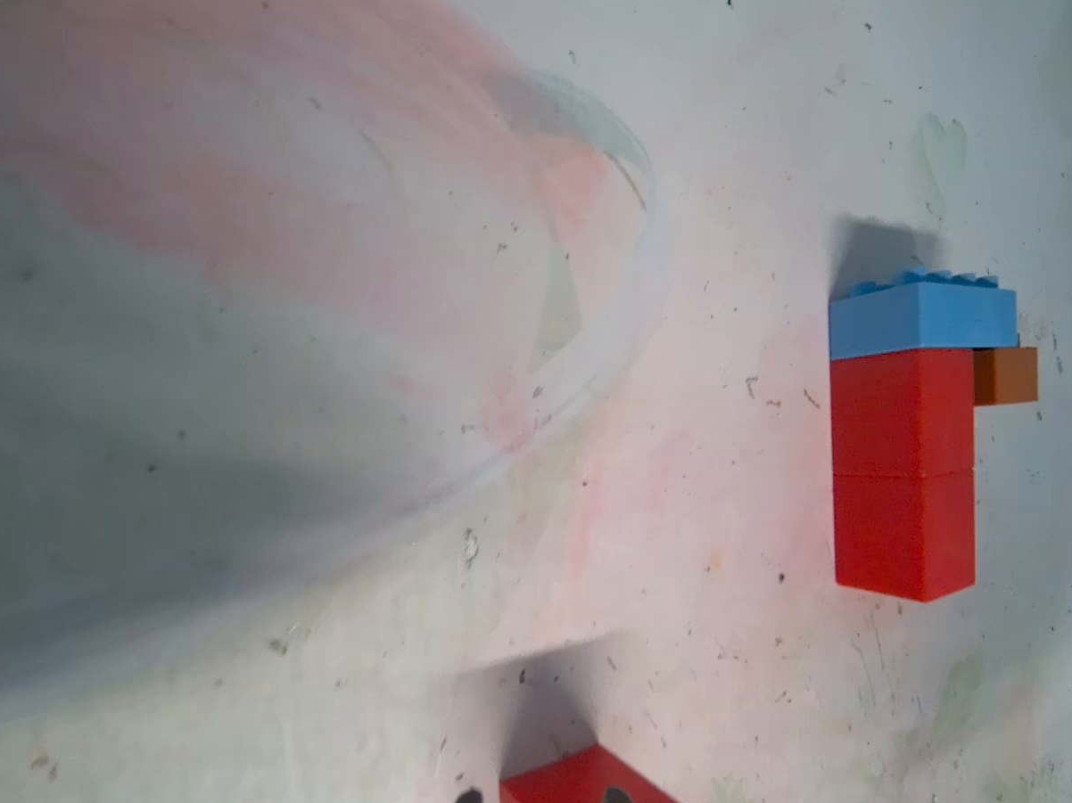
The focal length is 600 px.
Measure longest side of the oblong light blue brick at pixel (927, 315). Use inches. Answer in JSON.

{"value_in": 2.6}

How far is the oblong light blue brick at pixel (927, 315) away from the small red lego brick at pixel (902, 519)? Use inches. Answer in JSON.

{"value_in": 2.4}

